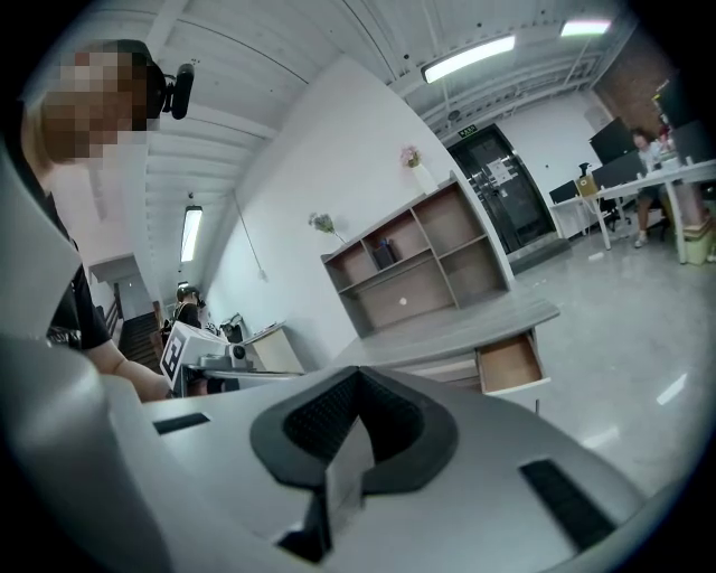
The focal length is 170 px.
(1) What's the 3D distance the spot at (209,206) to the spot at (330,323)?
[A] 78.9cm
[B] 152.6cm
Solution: [B] 152.6cm
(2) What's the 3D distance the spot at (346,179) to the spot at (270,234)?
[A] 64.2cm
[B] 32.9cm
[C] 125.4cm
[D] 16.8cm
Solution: [A] 64.2cm
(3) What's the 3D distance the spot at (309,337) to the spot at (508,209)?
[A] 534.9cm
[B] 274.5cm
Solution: [B] 274.5cm
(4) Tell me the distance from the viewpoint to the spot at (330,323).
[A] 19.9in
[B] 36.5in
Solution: [B] 36.5in
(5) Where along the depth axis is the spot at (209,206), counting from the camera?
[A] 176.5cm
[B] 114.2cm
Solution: [B] 114.2cm
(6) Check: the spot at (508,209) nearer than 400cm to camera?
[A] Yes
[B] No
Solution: [A] Yes
